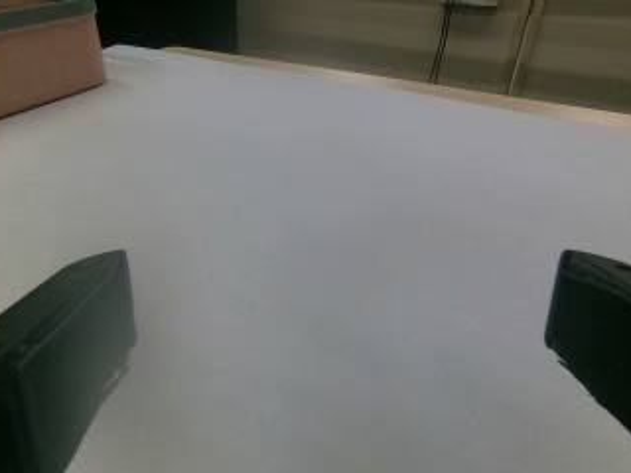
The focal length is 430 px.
Roughly how far is the point at (525, 52) from the white tabletop at (355, 198) in the actual scene? Looks like 133.7 centimeters.
Roughly how far is the point at (338, 231) from the point at (14, 200) in the actual scene? Looks like 22.0 centimeters.
Roughly how far is the point at (79, 334) from the point at (146, 403) in the actual scene? Looks like 11.0 centimeters.
Roughly how far is the point at (294, 136) from the point at (42, 123) in the actual scene? Looks like 24.4 centimeters.
Tell me if the white tabletop at (355, 198) is beyond 40 centimeters from the camera. Reply YES or NO. NO.
I want to know how far the point at (146, 403) is from the camera. Somewhere near 16.2 centimeters.
